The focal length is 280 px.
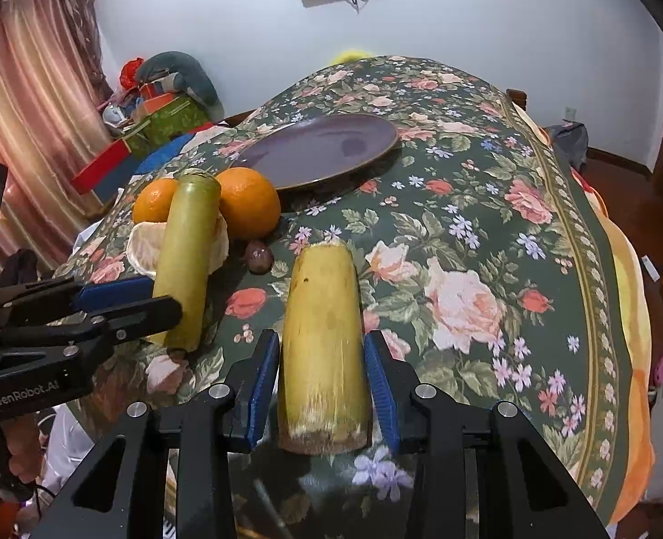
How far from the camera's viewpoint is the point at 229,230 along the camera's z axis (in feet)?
0.65

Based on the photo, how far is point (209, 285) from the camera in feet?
0.62

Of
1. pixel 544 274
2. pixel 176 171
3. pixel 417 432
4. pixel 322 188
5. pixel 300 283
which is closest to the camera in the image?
pixel 417 432

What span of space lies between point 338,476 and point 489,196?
9.31 inches

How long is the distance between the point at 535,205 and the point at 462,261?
0.399 feet

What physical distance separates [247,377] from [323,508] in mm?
69

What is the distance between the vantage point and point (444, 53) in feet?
3.30

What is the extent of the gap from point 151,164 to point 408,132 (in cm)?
99.9

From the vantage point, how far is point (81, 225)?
113.3 centimetres

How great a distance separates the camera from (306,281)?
0.13m

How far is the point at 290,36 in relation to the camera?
1090 millimetres

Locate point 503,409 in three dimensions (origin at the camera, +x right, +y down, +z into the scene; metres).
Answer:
(0.052, 0.042, 0.065)

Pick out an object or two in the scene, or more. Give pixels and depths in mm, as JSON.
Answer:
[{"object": "dark floral cloth", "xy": [485, 225], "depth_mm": 186}, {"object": "small dark brown fruit", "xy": [258, 257], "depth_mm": 188}, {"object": "empty plate", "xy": [318, 151], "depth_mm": 300}]

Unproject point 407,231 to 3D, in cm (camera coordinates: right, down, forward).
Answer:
(5.2, -2.6, 18.6)

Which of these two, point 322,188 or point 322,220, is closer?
point 322,220

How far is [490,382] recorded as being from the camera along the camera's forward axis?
12.0cm

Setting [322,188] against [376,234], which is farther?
[322,188]

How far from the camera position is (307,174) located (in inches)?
10.59
